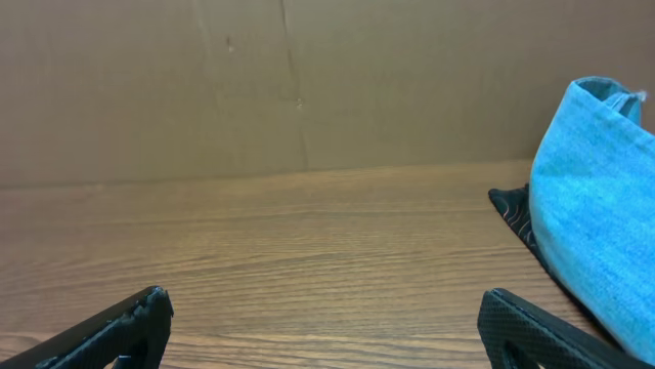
Input: Along the approach direction, how far is the denim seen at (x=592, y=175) past the fingertips?
Output: ~24.4 centimeters.
Input: What is the lateral distance, with direction, from the gripper tips to the denim?
Output: Right: 27.6 centimeters.
